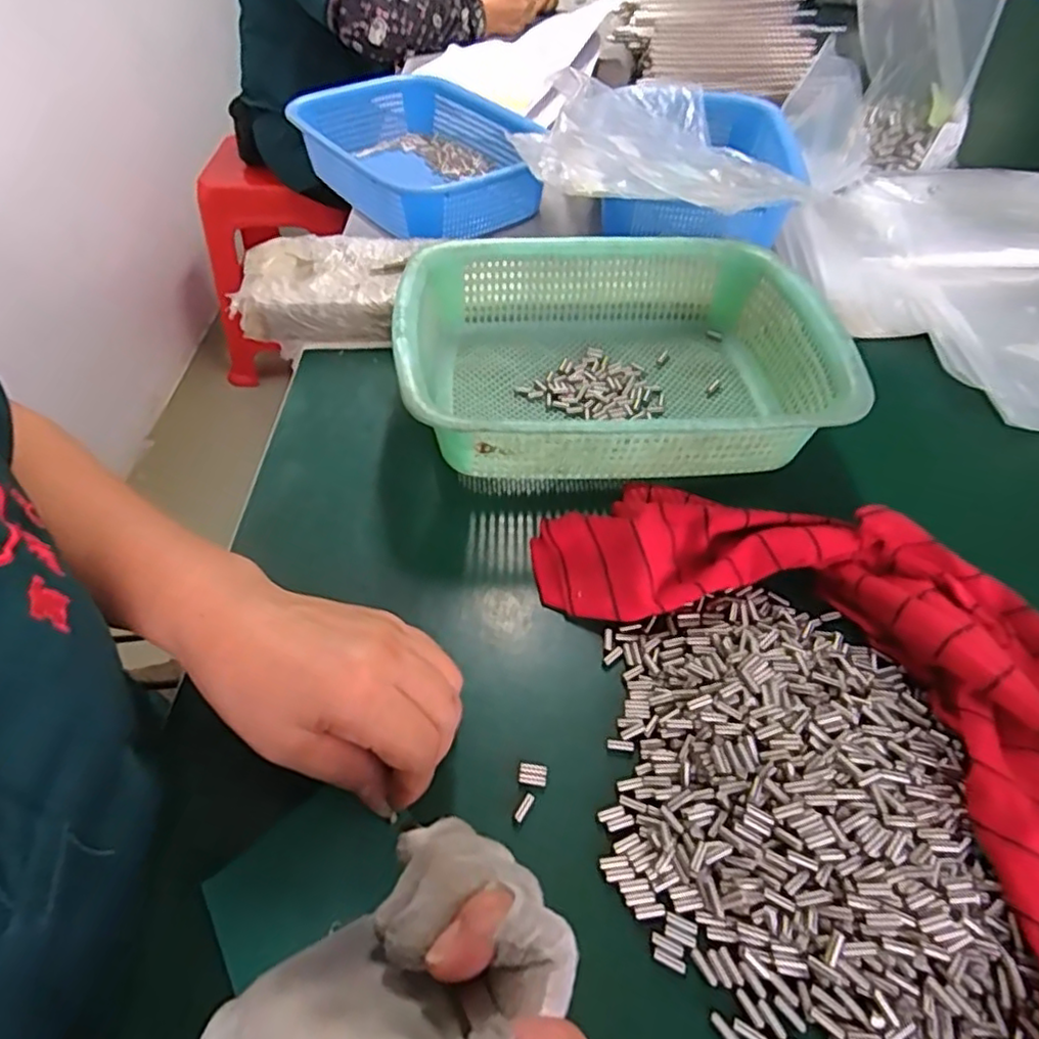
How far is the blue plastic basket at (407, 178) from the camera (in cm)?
72.9
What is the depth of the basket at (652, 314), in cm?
48.0
